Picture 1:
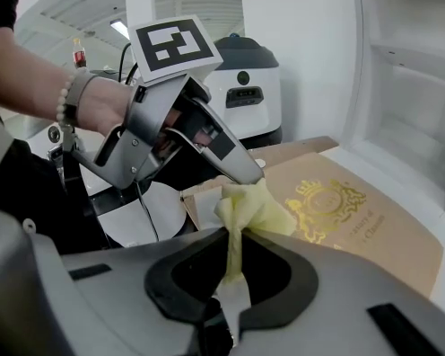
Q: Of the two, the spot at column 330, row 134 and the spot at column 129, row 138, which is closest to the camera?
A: the spot at column 129, row 138
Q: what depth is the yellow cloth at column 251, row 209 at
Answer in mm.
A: 106 mm
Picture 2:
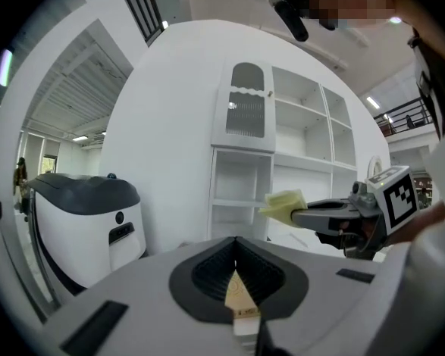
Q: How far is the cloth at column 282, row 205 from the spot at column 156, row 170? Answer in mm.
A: 848 mm
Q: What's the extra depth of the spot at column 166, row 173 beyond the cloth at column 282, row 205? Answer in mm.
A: 607 mm
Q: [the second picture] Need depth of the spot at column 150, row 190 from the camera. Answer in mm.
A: 772 mm
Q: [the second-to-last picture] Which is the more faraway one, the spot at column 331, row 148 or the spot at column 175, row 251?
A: the spot at column 331, row 148
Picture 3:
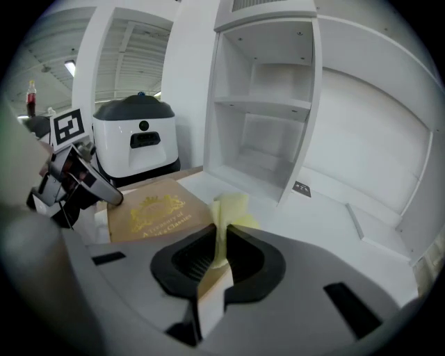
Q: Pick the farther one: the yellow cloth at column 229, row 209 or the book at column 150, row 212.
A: the book
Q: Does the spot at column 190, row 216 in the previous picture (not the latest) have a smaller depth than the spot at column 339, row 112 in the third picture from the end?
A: no
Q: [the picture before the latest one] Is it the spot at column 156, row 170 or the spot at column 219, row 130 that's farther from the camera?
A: the spot at column 156, row 170
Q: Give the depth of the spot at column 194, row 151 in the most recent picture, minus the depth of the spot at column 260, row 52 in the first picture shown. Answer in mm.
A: 437 mm
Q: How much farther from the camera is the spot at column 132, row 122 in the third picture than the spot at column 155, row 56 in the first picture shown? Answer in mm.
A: 318 mm
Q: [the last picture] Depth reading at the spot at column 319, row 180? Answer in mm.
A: 347 mm
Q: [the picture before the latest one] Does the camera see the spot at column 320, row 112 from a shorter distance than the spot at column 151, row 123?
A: yes
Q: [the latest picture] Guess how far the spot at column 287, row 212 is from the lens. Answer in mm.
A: 244 mm
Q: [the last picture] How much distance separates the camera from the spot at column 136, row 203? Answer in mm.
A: 153 mm
